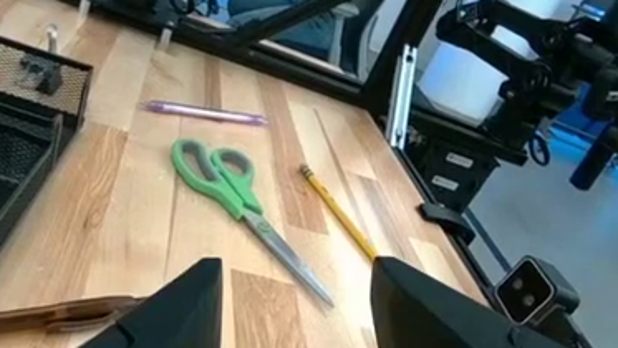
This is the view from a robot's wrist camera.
**Question:** In this wrist-camera image, is the yellow pencil located at (305, 169) closer to the camera than the brown pen located at (77, 315) or farther from it?
**Answer:** farther

**Question:** Is the brown pen located at (77, 315) right of the claw? Return a boolean.
**Answer:** false

**Question:** Suppose the gripper slides to the right. Is it moving away from the yellow pencil located at (305, 169)? Return a boolean.
**Answer:** false

**Question:** If you start at the brown pen located at (77, 315) and move toward the yellow pencil located at (305, 169) in the picture, do you go down or up?
**Answer:** up

